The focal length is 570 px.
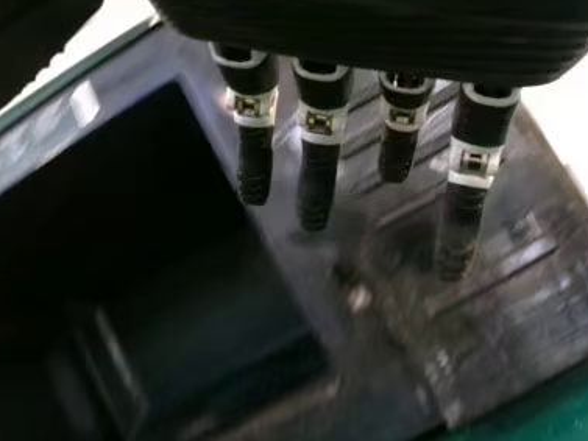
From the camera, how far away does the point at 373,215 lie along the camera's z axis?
0.239 m

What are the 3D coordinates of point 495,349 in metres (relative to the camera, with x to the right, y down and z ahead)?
(0.081, 0.054, 0.221)

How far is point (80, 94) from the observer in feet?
1.020

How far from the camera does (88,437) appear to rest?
1.690 ft

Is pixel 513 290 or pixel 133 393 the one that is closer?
pixel 513 290

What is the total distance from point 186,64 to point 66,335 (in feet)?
1.270

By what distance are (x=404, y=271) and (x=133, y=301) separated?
43.1 cm

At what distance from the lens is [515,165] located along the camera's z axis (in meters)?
0.225

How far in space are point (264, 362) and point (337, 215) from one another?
356 millimetres

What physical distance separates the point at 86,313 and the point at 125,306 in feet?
0.143

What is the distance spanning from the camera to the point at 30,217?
1.167 feet

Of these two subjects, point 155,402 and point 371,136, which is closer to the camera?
point 371,136

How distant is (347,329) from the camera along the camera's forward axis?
0.267 m

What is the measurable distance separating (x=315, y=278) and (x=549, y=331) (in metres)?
0.110

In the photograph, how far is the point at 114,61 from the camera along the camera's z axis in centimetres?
30.7

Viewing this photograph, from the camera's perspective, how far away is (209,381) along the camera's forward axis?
0.578m

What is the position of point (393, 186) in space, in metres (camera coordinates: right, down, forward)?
(0.042, -0.014, 0.237)

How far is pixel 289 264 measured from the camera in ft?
0.908

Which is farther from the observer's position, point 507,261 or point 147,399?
point 147,399

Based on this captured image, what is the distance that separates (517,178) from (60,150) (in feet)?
0.802

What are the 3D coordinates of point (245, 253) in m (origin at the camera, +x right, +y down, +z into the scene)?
(-0.049, 0.033, 0.574)
